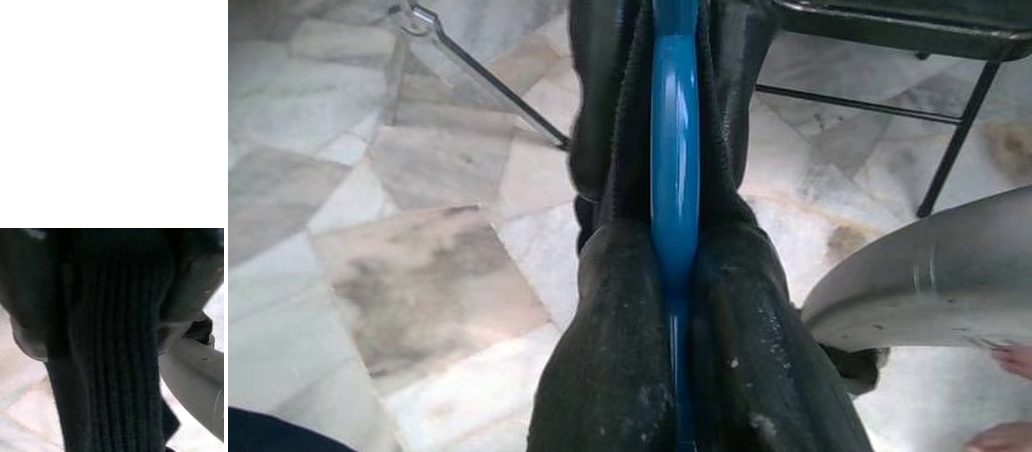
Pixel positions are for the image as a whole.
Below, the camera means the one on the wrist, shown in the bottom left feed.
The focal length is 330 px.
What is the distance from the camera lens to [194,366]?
35.3 cm

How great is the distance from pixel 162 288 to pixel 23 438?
103.7 centimetres

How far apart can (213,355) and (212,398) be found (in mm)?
59

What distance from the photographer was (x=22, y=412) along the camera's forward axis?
3.163 feet

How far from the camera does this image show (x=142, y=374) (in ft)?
0.195

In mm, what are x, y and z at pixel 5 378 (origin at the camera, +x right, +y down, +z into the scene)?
(-303, 109, 915)

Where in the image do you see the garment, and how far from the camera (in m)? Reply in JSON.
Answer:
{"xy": [117, 374], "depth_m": 0.059}

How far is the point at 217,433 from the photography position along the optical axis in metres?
0.318

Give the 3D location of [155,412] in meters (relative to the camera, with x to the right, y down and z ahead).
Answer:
(0.008, 0.013, 0.061)

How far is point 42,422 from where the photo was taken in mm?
989

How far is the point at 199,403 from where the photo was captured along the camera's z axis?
33.2 centimetres

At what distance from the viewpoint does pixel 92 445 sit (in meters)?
0.062

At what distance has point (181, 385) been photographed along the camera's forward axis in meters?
0.361
